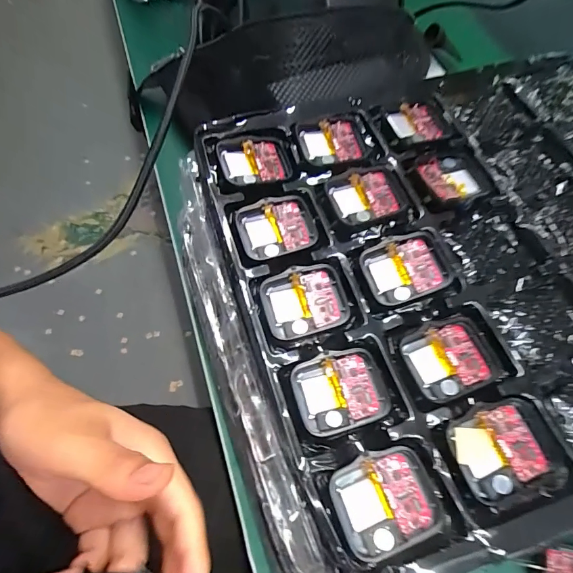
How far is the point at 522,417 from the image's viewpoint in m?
0.17

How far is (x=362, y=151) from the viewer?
25.3cm

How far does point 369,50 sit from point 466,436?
35.3 centimetres

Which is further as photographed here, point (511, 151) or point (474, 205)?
point (511, 151)

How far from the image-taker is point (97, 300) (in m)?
1.10

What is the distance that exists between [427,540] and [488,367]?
0.277 ft

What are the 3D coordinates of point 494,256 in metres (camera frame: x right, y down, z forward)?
(0.120, -0.017, 0.222)

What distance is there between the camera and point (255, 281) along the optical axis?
209 millimetres

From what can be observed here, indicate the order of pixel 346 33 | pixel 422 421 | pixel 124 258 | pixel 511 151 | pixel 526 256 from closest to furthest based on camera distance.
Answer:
pixel 422 421, pixel 526 256, pixel 511 151, pixel 346 33, pixel 124 258

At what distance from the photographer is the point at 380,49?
376mm

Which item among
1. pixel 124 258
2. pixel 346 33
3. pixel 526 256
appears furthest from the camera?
pixel 124 258

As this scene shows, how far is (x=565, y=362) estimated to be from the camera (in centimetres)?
18.8

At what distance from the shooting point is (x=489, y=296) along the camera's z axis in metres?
0.21

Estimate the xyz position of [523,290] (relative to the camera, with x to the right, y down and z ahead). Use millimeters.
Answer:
(131, 3, 212)

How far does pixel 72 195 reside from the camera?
1.68m

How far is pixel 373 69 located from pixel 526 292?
287mm

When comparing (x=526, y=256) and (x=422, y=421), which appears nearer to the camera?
(x=422, y=421)

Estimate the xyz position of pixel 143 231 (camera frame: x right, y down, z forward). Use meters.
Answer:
(-0.431, -0.164, 1.201)

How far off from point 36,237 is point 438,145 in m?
1.25

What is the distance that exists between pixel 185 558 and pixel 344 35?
0.40 metres

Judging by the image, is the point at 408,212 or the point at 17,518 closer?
the point at 408,212

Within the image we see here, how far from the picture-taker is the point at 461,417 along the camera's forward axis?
0.560 ft

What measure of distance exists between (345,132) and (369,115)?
25mm
